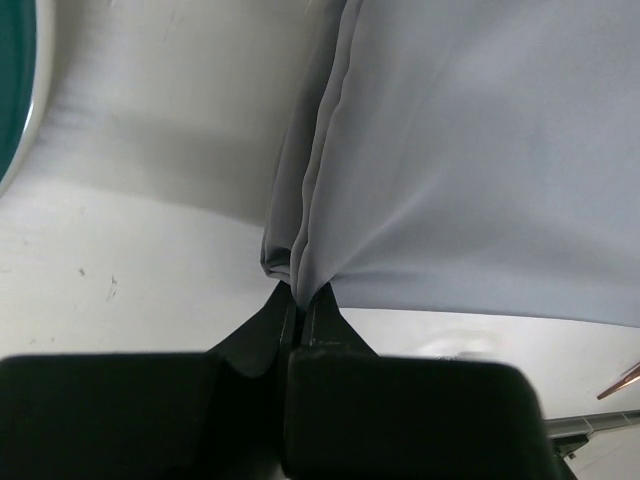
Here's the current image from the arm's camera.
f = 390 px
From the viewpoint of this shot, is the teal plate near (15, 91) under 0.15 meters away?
yes

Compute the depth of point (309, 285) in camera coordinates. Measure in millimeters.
131 millimeters

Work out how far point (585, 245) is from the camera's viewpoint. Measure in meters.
0.243 meters

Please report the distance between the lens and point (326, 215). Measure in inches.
5.7 inches

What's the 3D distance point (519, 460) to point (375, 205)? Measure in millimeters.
142 millimeters

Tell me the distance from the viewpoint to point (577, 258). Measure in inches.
9.9 inches

